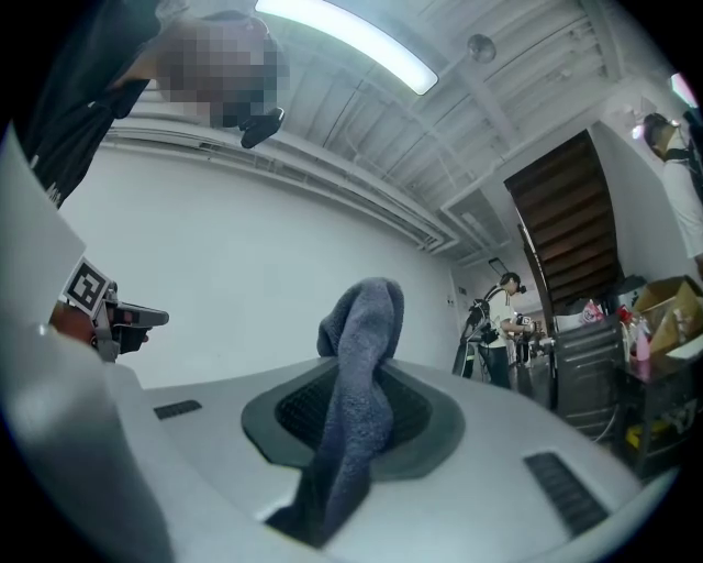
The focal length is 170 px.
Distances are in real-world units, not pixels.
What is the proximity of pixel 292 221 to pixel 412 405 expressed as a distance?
149.1 centimetres

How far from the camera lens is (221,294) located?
2.860ft

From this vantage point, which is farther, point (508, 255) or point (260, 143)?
point (508, 255)

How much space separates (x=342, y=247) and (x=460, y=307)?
218.3 centimetres

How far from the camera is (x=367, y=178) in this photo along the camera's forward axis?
4.360 ft

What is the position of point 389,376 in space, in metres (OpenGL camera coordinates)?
(0.019, -0.056, -0.083)

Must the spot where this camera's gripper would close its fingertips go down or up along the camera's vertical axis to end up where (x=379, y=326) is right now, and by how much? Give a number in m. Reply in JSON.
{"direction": "up", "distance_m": 0.022}

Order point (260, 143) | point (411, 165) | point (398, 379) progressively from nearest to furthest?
point (398, 379), point (260, 143), point (411, 165)

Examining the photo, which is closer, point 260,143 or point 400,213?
point 260,143

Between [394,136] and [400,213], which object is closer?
[394,136]

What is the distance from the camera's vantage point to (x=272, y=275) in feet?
3.607

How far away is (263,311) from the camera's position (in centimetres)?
98.2

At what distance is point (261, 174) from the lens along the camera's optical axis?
120.0cm

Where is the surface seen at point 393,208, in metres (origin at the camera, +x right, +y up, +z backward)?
(0.400, 0.708, -1.626)

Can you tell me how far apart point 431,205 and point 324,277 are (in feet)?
5.212

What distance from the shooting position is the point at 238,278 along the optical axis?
3.159ft

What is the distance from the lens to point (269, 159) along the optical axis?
1187 mm

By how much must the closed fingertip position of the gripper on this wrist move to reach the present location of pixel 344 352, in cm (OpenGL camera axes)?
(0.0, 0.6, 1.1)

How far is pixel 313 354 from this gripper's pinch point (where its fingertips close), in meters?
1.099

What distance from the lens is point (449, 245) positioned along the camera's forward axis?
2.107 m

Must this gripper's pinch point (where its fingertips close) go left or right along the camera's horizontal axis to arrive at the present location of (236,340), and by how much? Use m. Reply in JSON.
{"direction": "left", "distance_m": 0.709}

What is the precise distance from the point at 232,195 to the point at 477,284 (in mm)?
4368

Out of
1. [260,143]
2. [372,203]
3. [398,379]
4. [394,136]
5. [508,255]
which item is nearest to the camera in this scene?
[398,379]

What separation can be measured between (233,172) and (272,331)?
1448 mm

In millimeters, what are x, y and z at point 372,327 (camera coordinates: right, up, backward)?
(11, -32, -100)

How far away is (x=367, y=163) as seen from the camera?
1.487 m

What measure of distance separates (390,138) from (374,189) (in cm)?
52.0
